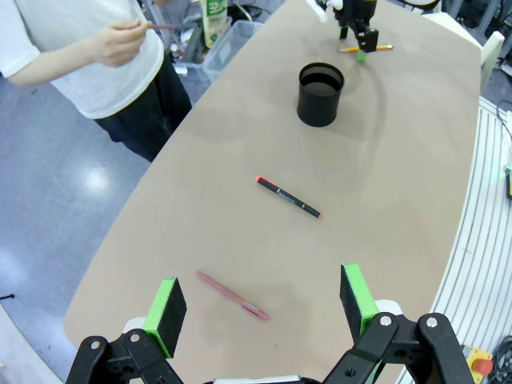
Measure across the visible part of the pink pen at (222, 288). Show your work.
Real span ≈ 14.4 cm
Edge pixels: (197, 272), (268, 319)
Span in the image = √((268 − 197)² + (319 − 272)²) = 85 px
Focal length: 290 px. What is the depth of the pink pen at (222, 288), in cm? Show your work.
Depth = focal length × real span / span in the image = 290 × 14.4 / 85 = 49.1 cm
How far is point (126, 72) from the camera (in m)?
0.675
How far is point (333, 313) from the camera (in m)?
0.445
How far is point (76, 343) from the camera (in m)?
0.454
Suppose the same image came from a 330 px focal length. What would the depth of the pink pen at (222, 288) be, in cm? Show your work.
Depth = focal length × real span / span in the image = 330 × 14.4 / 85 = 55.9 cm
